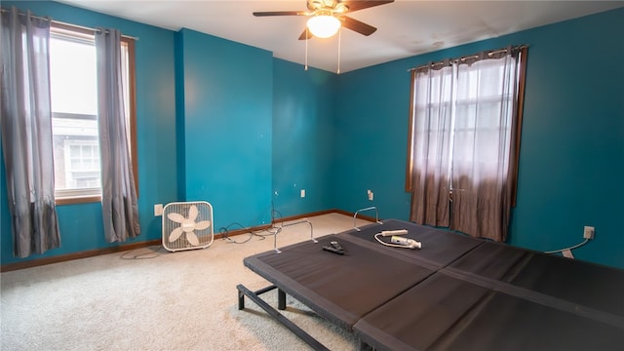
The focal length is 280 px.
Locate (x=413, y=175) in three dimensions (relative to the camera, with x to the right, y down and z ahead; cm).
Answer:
(144, 1, 391)

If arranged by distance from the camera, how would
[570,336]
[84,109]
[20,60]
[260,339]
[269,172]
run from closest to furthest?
1. [570,336]
2. [260,339]
3. [20,60]
4. [84,109]
5. [269,172]

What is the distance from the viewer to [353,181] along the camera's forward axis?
484 cm

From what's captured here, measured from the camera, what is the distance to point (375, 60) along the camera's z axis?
163 inches

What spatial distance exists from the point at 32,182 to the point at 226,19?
236cm

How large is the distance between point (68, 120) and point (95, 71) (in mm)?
558

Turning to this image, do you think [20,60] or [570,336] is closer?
[570,336]

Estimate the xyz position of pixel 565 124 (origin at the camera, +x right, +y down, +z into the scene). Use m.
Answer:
(2.55, -0.51, 2.78)

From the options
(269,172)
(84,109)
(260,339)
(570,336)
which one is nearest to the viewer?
(570,336)

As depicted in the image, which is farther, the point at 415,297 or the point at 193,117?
the point at 193,117

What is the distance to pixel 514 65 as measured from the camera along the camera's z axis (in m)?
3.01

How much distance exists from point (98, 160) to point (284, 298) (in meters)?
2.44

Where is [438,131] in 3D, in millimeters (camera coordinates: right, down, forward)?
(1649, -580, 3615)

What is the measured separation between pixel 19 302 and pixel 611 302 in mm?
3825

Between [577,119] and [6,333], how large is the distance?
4849 mm

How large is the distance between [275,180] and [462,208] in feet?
8.67

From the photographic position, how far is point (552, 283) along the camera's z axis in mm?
1696

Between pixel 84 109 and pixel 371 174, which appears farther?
pixel 371 174

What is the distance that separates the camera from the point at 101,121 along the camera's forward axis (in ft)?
9.05

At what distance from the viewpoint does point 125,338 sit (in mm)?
1695

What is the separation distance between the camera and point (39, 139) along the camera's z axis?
247cm

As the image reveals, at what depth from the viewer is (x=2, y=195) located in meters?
2.44

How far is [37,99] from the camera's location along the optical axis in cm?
246
